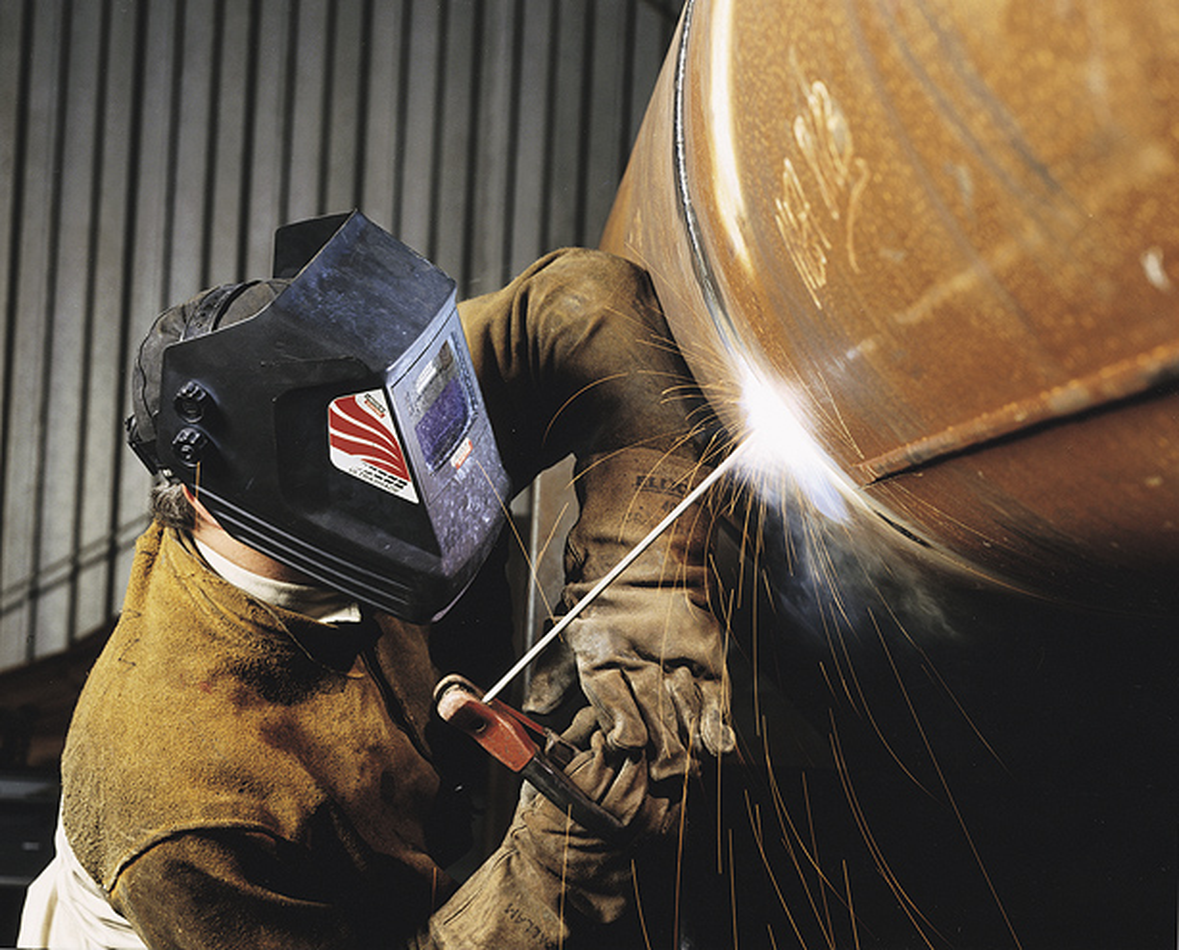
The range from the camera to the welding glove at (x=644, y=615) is 90.9 centimeters.
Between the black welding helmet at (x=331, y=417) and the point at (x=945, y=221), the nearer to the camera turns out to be the point at (x=945, y=221).
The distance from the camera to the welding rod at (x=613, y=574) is 86.1 centimeters.
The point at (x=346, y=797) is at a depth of 94.7 centimeters.
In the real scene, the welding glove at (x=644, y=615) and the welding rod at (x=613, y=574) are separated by 6.7 centimeters, point to point.
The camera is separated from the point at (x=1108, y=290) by 49.4 centimeters.
